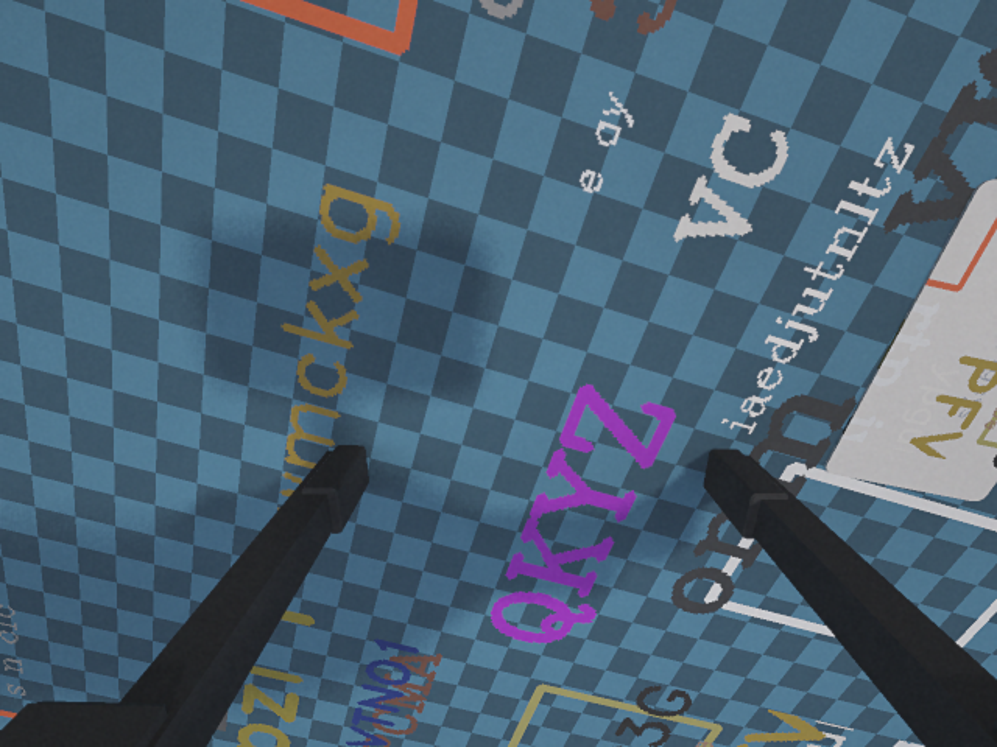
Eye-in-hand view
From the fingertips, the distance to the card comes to 11.8 centimetres.
